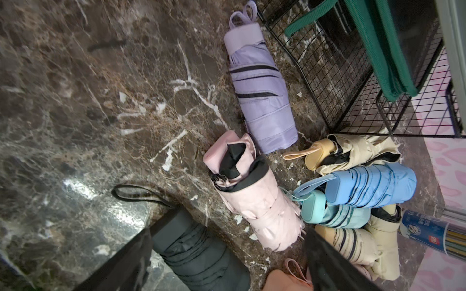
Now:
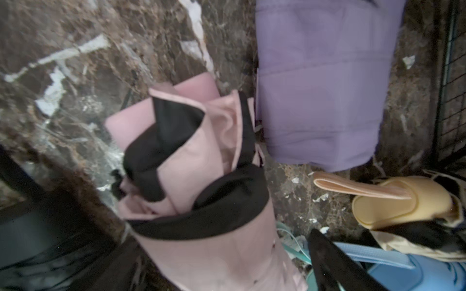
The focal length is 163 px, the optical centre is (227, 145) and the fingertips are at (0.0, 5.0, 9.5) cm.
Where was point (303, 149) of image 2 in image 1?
[272, 145]
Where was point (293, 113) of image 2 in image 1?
[264, 133]
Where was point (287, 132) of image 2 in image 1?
[264, 141]
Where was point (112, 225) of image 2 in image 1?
[200, 218]
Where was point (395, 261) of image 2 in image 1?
[329, 178]
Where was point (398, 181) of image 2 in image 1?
[314, 143]
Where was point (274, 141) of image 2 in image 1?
[260, 146]
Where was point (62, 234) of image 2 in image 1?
[190, 220]
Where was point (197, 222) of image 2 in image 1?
[251, 177]
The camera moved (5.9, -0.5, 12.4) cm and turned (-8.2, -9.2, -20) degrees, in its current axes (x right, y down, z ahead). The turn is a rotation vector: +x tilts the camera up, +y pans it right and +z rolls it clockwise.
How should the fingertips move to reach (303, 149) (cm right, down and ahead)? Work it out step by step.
Match in image 1: (272, 145)
Lens distortion: small
With the camera's turn undone = (272, 145) rotated by (8.2, 9.2, 20) degrees = (303, 142)
Shift in y = 142 - 149 = -7 px, too small to triangulate
Estimated depth ≈ 8.4 cm
Right of the camera = (x - centre x) · depth / focal length = (303 - 227) · 8.4 / 163 = 3.9 cm
Down from the camera = (y - centre y) · depth / focal length = (149 - 145) · 8.4 / 163 = 0.2 cm
Offset = (right, down, depth) - fingertips = (3.9, 0.2, 8.4) - (0.0, 5.0, 9.5) = (3.9, -4.8, -1.1) cm
If I closed now, would that point be between the fingertips? no
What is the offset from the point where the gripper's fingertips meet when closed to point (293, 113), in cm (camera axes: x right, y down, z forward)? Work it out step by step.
Match in image 1: (264, 133)
Lens distortion: small, but non-square pixels can throw off triangulation
Estimated depth ≈ 8.0 cm
Right of the camera = (x - centre x) · depth / focal length = (293 - 227) · 8.0 / 163 = 3.2 cm
Down from the camera = (y - centre y) · depth / focal length = (113 - 145) · 8.0 / 163 = -1.6 cm
Offset = (right, down, depth) - fingertips = (3.2, -1.6, 8.0) - (0.0, 5.0, 9.5) = (3.2, -6.6, -1.5) cm
If I closed now, would that point be between the fingertips? no
